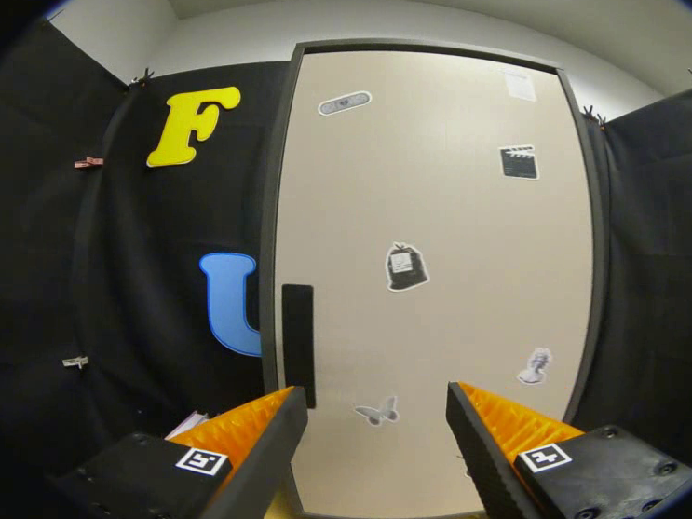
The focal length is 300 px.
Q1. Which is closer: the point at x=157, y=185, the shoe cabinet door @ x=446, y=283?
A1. the shoe cabinet door @ x=446, y=283

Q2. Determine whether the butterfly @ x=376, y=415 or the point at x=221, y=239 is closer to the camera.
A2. the butterfly @ x=376, y=415

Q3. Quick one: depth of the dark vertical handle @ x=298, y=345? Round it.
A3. approximately 30 centimetres

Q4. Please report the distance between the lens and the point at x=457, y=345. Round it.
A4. approximately 28 centimetres

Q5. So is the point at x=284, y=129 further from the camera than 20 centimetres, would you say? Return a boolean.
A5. true

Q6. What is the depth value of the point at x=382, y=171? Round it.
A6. approximately 29 centimetres

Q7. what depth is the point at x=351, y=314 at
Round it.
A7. approximately 29 centimetres

